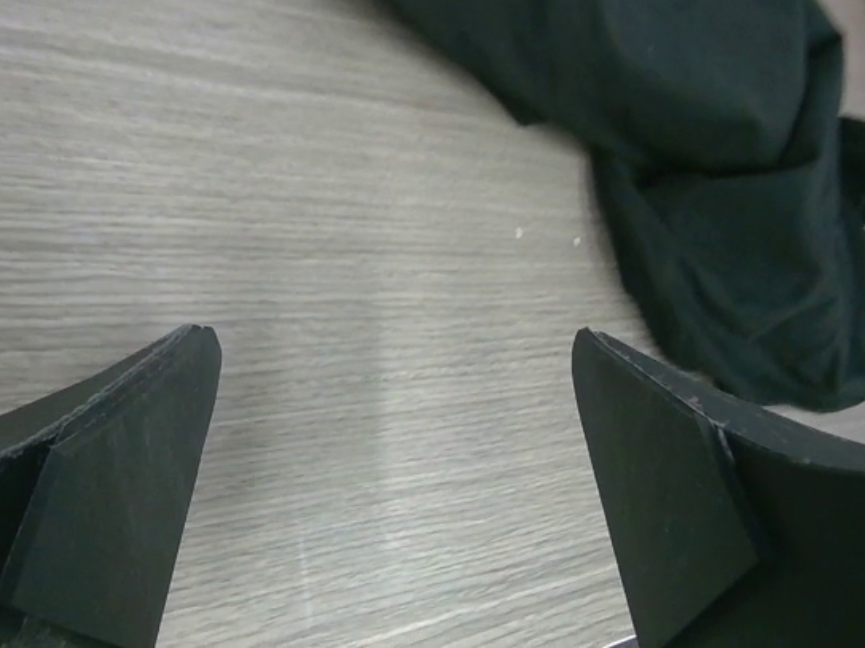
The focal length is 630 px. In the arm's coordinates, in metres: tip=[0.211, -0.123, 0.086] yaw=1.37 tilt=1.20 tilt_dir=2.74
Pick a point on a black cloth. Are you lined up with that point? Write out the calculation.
Black cloth: at (636, 15)
Going straight down, the gripper lands at: (292, 376)
Gap right in the image: about 0.125 m
Gap up in the image: about 0.153 m
Image right, in the arm's axes = (cos(yaw), sin(yaw)) = (cos(1.37), sin(1.37)) = (0.199, 0.980)
Image up, in the arm's axes = (-sin(yaw), cos(yaw)) = (-0.980, 0.199)
Move = gap right * image right + gap up * image up = 0.125 * (0.199, 0.980) + 0.153 * (-0.980, 0.199) = (-0.125, 0.153) m
Goal = tip + move = (0.211, -0.123) + (-0.125, 0.153) = (0.086, 0.030) m
Distance to move = sqrt((-0.125)^2 + 0.153^2) = 0.198 m
Lined up (within 0.02 m)? 0.198 >= 0.02, so no
